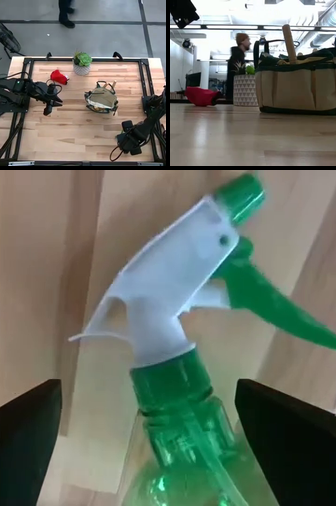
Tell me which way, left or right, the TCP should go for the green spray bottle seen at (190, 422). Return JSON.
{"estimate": "right"}
